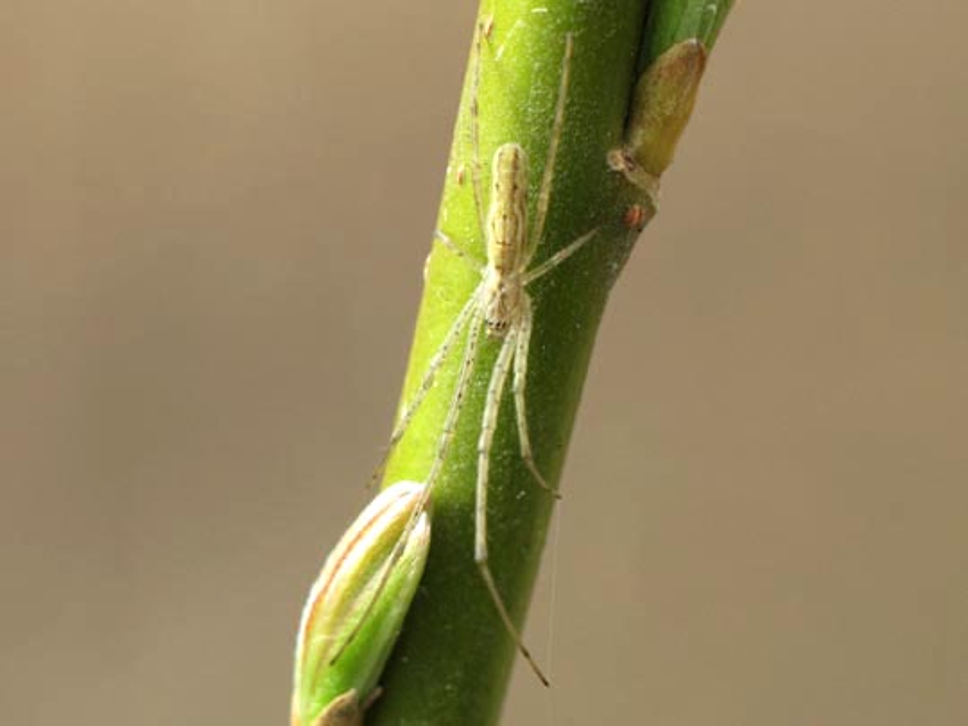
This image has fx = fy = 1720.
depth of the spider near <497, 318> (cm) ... 7
